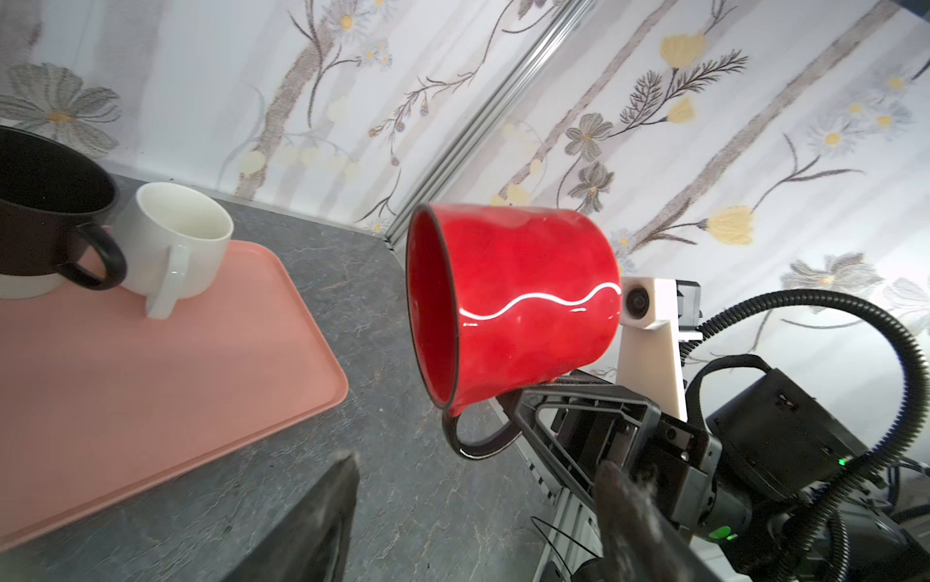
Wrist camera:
If the two objects switched spots, which would shift right in the camera's view, the white mug at (x=182, y=245) or the red mug at (x=511, y=273)?
A) the white mug B) the red mug
A

Would taping a card over the left half of the image leave the pink tray at (x=131, y=396) mostly uncovered?
A) yes B) no
B

The arm must reach the red mug at (x=511, y=273), starting from the white mug at (x=182, y=245); which direction across the image is that, right or left?
A) left B) right
B

